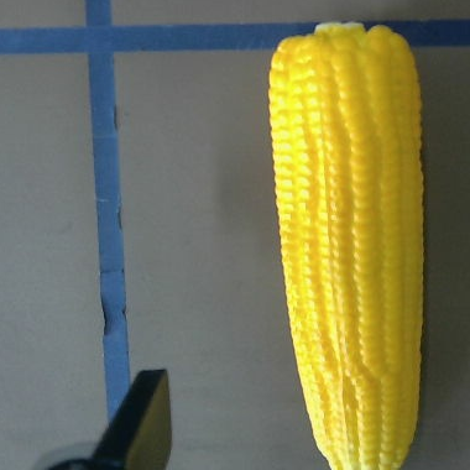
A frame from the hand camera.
For alignment with the corn at [345, 95], what lateral step should the arm take? Tell me briefly.
About 3 mm to the right, I think.

Need the vertical delta between the gripper's pointing axis and the corn at [345, 95] in end-effector coordinates. Tell me briefly.
Nudge it 80 mm up.

If the hand keeps moving straight where it points, how far until the fingertips are level with the corn at [345, 95]? Tell me briefly.
The corn at [345, 95]: 27 mm.

